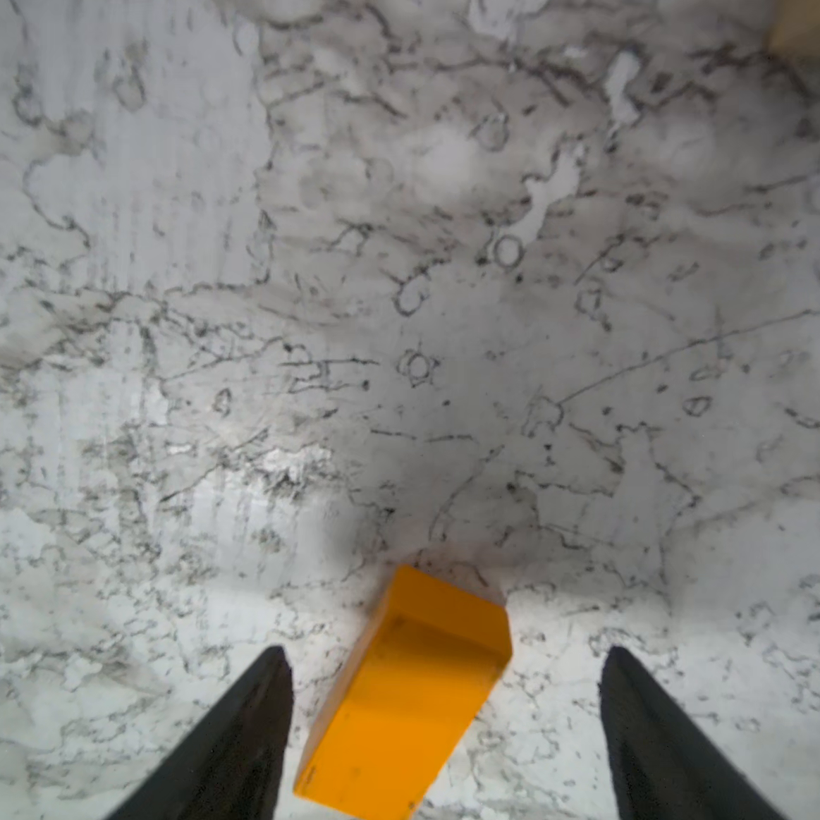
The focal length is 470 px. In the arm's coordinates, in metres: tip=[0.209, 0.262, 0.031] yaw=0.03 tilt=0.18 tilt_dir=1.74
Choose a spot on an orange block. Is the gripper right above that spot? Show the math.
Orange block: pixel (403, 696)
Going straight down, the gripper lands at: (444, 660)
Offset right in the image ≈ -0.008 m
Offset up in the image ≈ -0.010 m
Image right, in the arm's axes = (cos(yaw), sin(yaw)) = (cos(0.03), sin(0.03)) = (1.000, 0.030)
Image up, in the arm's axes = (-sin(yaw), cos(yaw)) = (-0.030, 1.000)
Move = offset right * image right + offset up * image up = -0.008 * (1.000, 0.030) + (-0.010) * (-0.030, 1.000) = (-0.008, -0.010) m
Target = tip + move = (0.209, 0.262) + (-0.008, -0.010) = (0.201, 0.252) m
Distance to move = sqrt((-0.008)^2 + (-0.010)^2) = 0.013 m
Lined up (within 0.02 m)? 0.013 < 0.02, so yes
